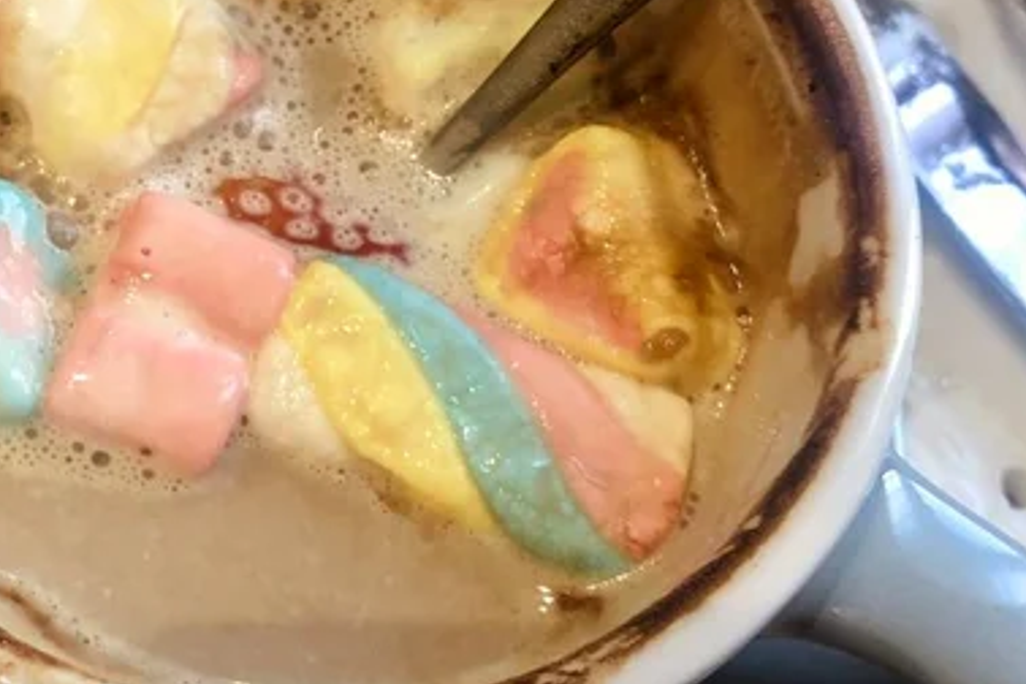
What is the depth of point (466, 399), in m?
0.166
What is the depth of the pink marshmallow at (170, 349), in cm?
16.9
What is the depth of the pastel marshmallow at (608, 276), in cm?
17.5
